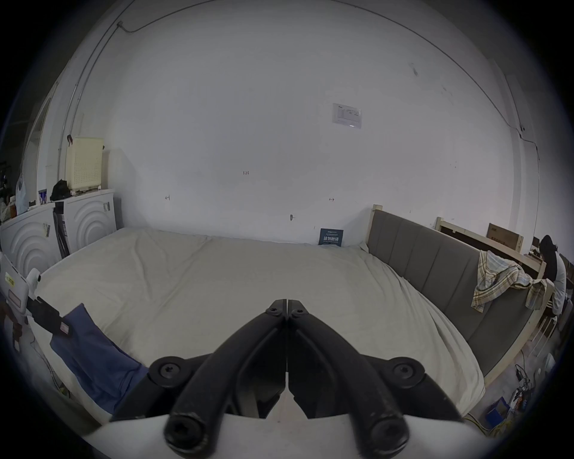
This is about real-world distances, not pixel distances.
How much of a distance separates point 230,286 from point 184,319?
23.6cm

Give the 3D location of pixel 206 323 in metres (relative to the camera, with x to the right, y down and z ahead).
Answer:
(-0.242, 0.281, 0.423)

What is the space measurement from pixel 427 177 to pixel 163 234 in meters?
2.211

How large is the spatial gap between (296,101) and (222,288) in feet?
4.024

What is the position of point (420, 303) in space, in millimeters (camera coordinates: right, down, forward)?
(532, 291, 495)

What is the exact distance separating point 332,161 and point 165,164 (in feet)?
4.136

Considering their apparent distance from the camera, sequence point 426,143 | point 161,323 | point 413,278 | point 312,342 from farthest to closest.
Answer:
point 426,143 → point 413,278 → point 161,323 → point 312,342

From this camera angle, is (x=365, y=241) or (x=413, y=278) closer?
(x=413, y=278)

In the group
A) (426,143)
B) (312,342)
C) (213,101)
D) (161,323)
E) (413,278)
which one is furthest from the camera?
(426,143)

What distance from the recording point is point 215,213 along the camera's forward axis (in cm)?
116.2

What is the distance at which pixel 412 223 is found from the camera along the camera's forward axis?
708 mm

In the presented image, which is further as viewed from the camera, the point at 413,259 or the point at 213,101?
the point at 213,101

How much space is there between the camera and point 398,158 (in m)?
1.090

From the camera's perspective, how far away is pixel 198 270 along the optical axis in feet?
2.259

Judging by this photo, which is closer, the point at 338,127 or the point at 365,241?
the point at 338,127

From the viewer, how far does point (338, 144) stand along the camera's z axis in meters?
1.064

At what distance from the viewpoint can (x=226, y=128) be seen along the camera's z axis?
1.005 metres

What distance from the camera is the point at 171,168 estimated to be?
1053 millimetres

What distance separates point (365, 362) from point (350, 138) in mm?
1301

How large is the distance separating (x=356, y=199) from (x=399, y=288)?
2.406 feet

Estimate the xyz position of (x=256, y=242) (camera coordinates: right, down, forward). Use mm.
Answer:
(-208, 84, 1134)

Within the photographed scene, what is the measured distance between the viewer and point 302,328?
0.077 metres

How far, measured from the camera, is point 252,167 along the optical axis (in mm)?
1090
